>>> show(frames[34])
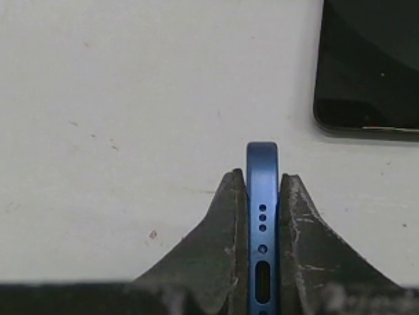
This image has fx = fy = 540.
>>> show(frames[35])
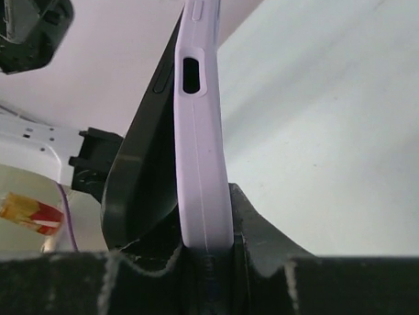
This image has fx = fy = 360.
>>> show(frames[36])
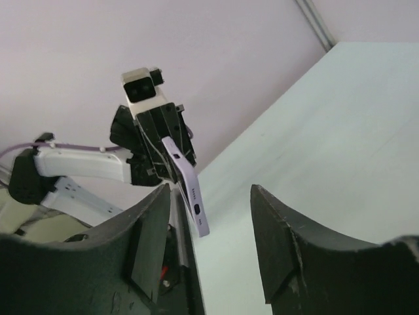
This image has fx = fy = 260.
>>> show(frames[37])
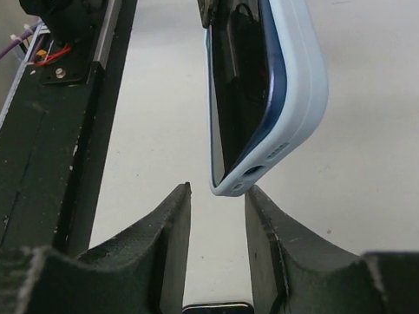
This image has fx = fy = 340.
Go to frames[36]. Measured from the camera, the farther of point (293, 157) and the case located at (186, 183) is point (293, 157).
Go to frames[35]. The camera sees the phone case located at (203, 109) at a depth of 10.0 centimetres.
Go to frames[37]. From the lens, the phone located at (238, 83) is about 11.7 centimetres away.
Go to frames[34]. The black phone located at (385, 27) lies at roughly 28.6 centimetres from the camera.
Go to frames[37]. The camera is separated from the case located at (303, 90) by 8.1 centimetres.
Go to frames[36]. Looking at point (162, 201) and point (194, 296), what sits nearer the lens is point (162, 201).
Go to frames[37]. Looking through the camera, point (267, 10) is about 8.9 centimetres away.
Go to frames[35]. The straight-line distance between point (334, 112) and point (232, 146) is 15.7 centimetres.
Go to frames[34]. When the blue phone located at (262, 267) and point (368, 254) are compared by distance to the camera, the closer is the blue phone located at (262, 267).
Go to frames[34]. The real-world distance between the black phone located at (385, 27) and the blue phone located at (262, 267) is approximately 21.4 centimetres.
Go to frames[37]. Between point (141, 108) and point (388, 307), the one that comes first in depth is point (388, 307).
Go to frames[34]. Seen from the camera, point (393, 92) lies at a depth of 27.0 centimetres.
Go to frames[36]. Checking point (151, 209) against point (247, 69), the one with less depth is point (151, 209).
